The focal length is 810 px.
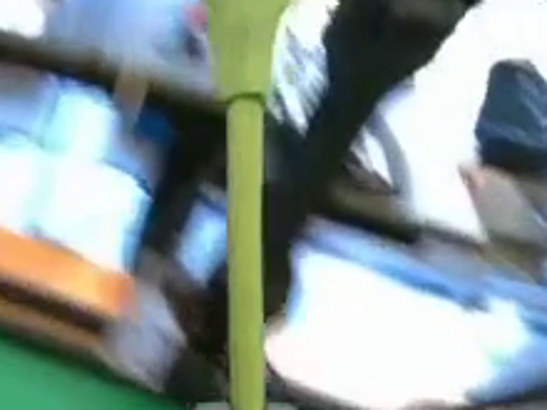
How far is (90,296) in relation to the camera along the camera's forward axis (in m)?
0.77

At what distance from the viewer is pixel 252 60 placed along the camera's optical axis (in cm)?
10.9

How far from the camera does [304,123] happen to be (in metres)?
0.57

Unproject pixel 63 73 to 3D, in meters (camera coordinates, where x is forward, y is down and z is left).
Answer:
(0.952, -0.155, 0.251)

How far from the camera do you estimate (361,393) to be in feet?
2.53

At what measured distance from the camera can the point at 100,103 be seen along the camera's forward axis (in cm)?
96.3

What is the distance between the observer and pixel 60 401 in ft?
2.16

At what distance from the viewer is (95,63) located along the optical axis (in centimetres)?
94.8

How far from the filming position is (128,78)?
95.3 cm

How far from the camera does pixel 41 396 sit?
65.4cm
